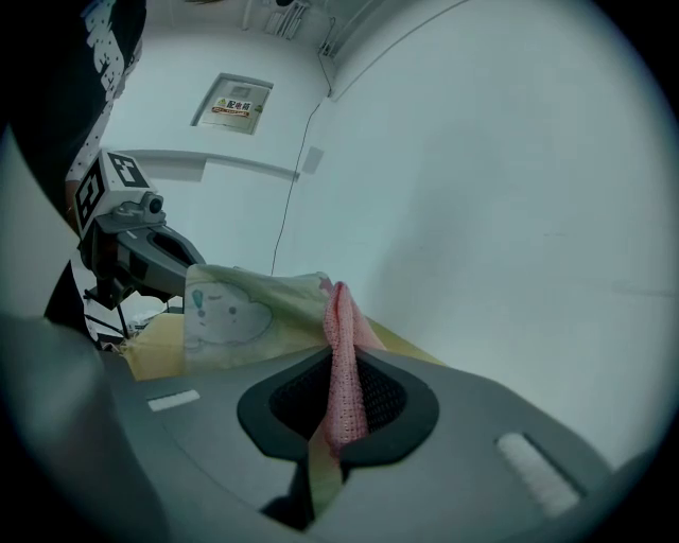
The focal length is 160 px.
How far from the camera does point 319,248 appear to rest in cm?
84.5

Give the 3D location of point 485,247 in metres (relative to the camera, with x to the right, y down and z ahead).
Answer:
(0.273, -0.037, 0.240)

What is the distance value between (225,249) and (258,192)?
45.5cm

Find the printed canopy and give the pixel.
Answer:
[239,313]

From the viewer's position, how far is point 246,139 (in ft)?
2.68

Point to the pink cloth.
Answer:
(342, 362)

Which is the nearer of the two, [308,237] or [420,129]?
[420,129]

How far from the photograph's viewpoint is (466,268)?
0.892 ft

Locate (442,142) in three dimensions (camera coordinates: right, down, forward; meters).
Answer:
(0.262, -0.321, 0.306)

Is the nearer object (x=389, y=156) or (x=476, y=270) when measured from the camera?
(x=476, y=270)

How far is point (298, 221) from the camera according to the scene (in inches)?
45.78

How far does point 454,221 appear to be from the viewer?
29.6 centimetres

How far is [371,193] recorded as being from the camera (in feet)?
1.77

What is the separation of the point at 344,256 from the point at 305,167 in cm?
81.4

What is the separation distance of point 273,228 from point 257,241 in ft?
0.48

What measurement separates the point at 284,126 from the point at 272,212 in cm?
66.3

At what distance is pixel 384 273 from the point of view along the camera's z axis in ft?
1.54

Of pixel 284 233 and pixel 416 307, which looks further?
pixel 284 233

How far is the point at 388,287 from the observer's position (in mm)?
451
